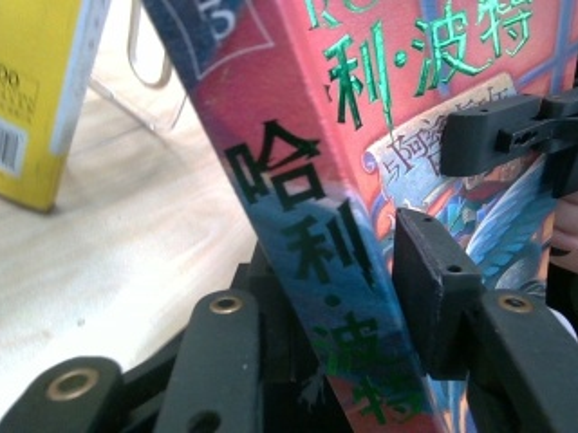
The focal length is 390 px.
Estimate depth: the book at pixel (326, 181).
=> 8.6 cm
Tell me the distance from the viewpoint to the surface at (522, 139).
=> 14.1 cm
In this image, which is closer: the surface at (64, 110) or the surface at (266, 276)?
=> the surface at (266, 276)
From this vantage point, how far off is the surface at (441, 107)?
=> 13.3 cm
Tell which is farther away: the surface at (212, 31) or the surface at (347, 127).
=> the surface at (347, 127)
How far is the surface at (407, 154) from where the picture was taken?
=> 12.8 cm
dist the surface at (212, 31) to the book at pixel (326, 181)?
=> 3.8 cm
